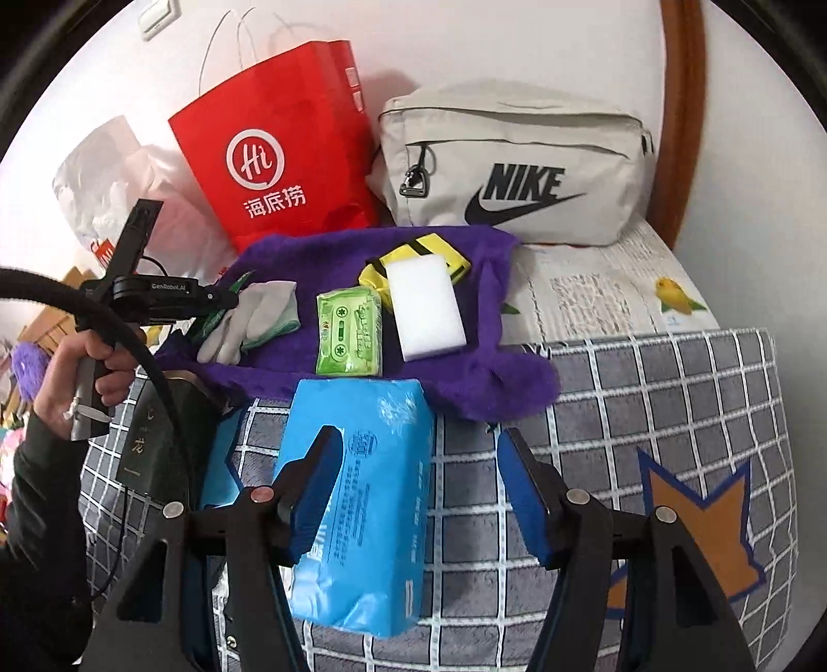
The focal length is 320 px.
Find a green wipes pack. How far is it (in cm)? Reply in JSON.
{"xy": [349, 331], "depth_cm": 24.8}
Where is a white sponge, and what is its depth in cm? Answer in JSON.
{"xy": [427, 305], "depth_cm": 24.5}
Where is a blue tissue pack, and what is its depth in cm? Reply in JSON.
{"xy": [372, 507], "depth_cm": 14.8}
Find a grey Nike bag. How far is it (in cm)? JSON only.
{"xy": [517, 166], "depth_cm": 28.4}
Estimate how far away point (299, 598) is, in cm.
12.0
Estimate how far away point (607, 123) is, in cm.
25.0
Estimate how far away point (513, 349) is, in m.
0.26
